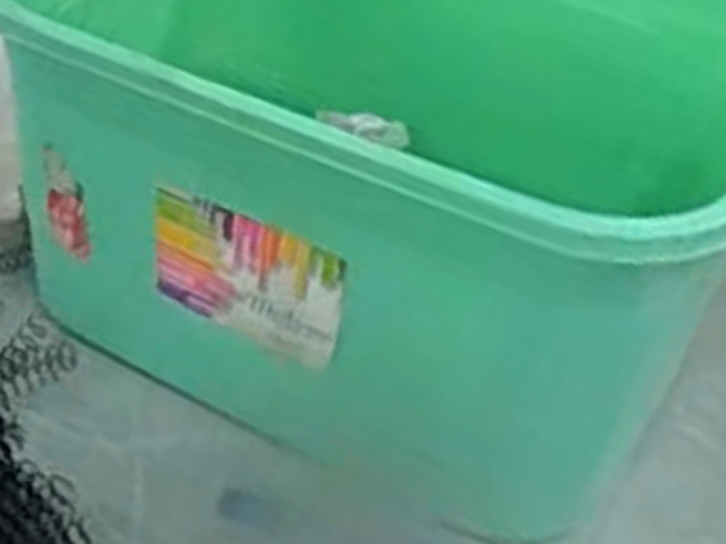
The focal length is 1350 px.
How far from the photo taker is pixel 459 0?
70.8cm

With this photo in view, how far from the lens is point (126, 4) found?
69.6 cm

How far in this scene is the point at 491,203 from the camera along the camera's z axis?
53.0cm

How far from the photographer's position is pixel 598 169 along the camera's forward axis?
28.10 inches

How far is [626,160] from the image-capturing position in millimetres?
703

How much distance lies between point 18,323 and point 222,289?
136mm

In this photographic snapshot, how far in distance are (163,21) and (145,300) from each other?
0.567ft

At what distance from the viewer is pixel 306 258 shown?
0.556m

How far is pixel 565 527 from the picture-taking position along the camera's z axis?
607 millimetres

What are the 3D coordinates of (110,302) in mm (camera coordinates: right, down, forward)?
(-119, 15, 634)

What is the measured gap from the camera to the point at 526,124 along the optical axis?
72.6cm

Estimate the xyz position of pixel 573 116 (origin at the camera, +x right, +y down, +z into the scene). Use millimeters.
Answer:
(103, -79, 711)

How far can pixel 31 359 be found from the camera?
631 mm

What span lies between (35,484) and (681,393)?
31.4 centimetres

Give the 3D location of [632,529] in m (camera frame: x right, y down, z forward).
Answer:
(0.111, 0.109, 0.616)
